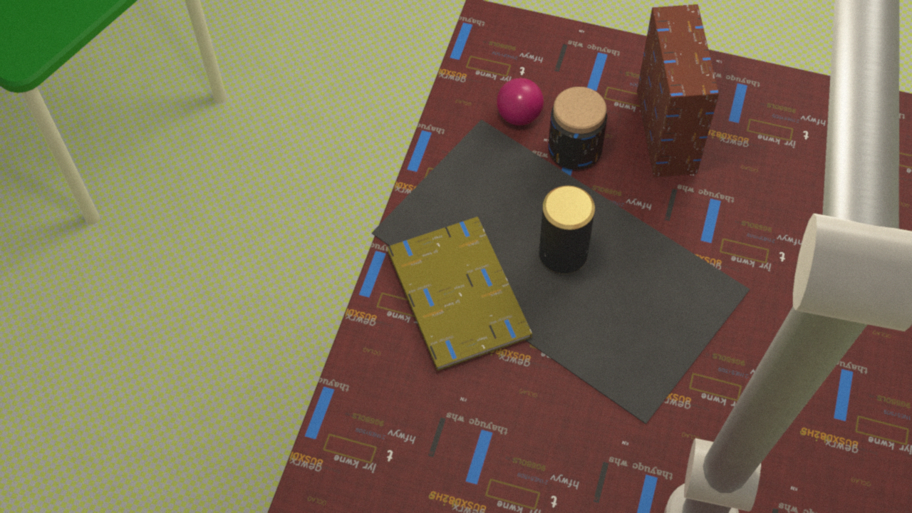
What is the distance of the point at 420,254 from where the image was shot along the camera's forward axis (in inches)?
66.30

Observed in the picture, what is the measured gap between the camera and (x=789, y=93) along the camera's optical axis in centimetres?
183.0

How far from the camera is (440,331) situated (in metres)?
1.625

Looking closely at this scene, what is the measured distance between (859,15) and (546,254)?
0.741 meters

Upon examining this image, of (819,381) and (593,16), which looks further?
(593,16)

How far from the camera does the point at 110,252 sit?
98.27 inches

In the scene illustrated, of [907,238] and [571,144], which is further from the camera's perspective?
[571,144]

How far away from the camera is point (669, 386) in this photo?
1594 mm

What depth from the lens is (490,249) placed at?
168.7 centimetres

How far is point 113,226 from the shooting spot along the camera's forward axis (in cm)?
252.7

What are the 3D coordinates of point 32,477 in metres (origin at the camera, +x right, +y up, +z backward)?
(-0.764, -0.398, -2.260)

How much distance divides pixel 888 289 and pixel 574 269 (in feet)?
2.909

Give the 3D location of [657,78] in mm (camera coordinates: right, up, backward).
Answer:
(270, 238, -1673)

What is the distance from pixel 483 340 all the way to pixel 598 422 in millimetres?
181

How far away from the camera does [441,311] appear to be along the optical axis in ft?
5.382

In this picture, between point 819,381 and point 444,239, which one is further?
point 444,239

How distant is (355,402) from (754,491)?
52.0 centimetres
